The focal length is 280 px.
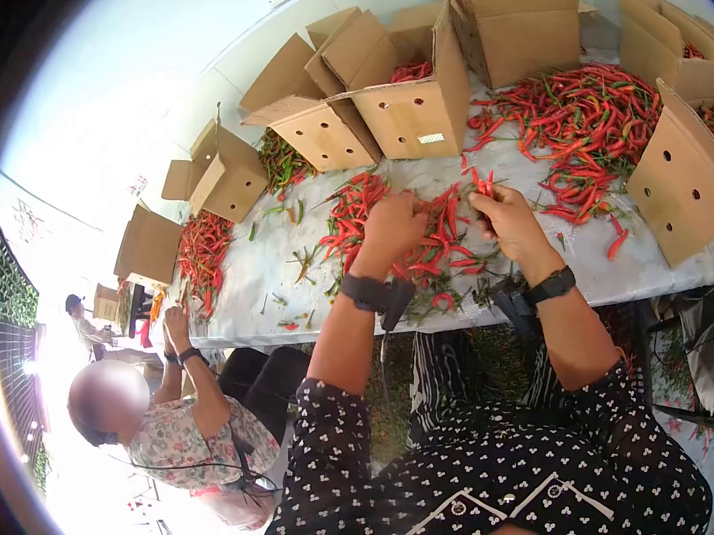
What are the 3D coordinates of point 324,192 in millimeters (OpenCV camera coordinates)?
(-73, -159, 570)

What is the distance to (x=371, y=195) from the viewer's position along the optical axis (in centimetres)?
48.0

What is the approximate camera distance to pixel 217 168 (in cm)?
53.7

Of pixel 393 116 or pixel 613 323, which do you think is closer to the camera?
pixel 393 116

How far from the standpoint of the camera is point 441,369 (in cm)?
50.3

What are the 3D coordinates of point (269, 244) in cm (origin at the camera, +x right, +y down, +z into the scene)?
(-20.2, -5.3, 60.7)

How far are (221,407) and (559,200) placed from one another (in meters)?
0.824

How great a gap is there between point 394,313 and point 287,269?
0.918 feet

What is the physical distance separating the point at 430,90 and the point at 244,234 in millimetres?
557

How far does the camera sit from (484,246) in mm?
368

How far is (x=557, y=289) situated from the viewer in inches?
9.70

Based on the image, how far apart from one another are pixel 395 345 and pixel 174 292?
2.935 feet

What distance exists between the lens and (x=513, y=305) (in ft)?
0.936

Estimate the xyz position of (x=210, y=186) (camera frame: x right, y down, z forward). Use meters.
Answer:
(-0.336, -0.183, 0.536)

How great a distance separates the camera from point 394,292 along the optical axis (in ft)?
1.146

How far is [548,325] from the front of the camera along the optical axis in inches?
10.18

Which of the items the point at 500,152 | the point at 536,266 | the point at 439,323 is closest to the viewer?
the point at 536,266

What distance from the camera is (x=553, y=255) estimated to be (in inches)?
9.77

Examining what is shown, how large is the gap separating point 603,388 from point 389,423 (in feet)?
3.023

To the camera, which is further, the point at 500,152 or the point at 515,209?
the point at 500,152

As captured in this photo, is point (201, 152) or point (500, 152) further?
point (201, 152)

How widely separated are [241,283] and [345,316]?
407 mm

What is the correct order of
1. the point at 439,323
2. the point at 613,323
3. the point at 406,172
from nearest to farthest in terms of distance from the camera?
the point at 439,323 → the point at 406,172 → the point at 613,323
